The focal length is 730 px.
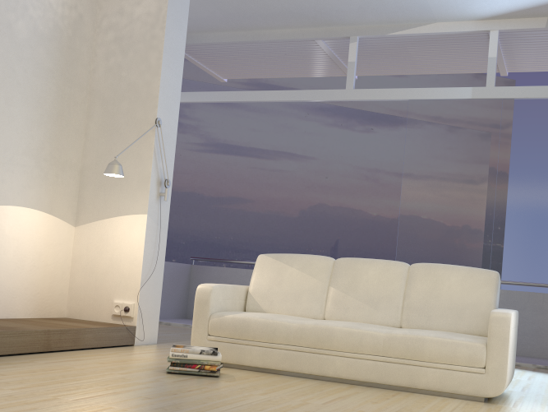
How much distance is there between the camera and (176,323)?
28.6 feet

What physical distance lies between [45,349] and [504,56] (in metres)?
6.25

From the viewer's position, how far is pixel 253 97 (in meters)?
8.73

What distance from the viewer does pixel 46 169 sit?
5961mm

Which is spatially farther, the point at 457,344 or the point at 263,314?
the point at 263,314

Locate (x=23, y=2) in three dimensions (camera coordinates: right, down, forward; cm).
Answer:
(-190, -154, 568)

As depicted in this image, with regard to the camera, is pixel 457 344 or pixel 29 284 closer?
pixel 457 344

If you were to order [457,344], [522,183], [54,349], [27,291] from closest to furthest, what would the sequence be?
1. [457,344]
2. [54,349]
3. [27,291]
4. [522,183]

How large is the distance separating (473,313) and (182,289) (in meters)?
5.53

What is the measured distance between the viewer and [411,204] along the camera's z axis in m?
7.87

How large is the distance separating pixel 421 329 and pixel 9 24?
12.3 ft

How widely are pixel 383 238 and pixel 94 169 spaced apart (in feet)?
27.2

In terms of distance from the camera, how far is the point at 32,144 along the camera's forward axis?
580cm

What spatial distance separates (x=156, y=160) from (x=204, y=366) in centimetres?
227

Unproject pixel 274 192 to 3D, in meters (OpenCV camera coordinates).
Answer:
(0.00, -0.23, 13.13)

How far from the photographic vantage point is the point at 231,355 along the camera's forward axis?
499cm

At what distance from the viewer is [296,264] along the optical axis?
5.59m

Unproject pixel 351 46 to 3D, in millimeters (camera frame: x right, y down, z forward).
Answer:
(876, -1799, 8350)

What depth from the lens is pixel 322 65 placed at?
9.63 m

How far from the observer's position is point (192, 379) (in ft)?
14.0

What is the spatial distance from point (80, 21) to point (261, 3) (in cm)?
231

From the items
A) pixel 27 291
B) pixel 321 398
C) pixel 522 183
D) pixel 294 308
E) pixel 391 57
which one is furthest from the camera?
pixel 391 57

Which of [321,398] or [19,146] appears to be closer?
[321,398]
